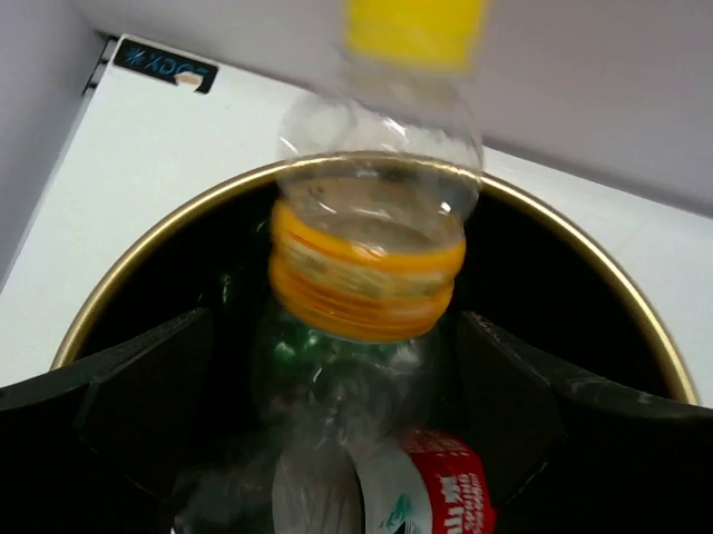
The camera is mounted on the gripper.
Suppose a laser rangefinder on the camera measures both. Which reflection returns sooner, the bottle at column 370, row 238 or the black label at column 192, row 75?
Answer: the bottle
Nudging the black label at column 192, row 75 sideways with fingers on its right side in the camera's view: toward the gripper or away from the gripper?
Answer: away from the gripper
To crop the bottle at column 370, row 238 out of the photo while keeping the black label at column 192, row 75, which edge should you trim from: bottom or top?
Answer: bottom
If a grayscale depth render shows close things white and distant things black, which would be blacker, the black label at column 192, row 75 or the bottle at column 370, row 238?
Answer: the black label
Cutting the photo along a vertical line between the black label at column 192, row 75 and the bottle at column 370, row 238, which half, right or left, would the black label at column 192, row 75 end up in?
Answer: left
